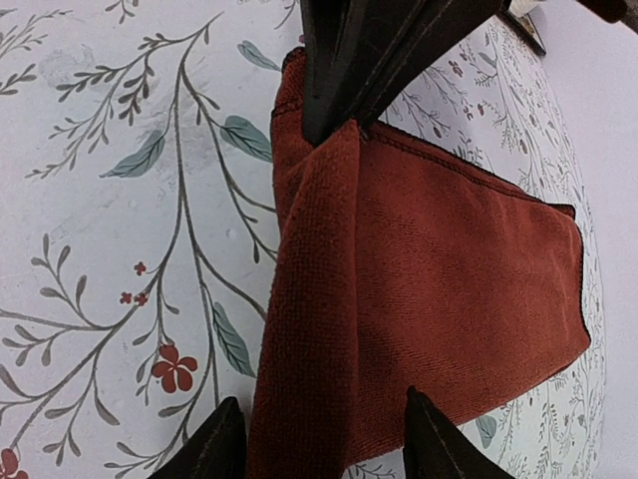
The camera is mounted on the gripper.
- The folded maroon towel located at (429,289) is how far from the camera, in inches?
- about 5.7 inches
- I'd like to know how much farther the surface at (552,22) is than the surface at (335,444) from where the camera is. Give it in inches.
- about 13.4 inches
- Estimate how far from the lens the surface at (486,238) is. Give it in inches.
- about 7.0 inches
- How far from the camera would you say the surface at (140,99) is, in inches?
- about 4.2 inches
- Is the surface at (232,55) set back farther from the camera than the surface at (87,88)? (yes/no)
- yes
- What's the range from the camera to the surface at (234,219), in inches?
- about 4.7 inches
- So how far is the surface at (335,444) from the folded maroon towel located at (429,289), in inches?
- about 3.4 inches
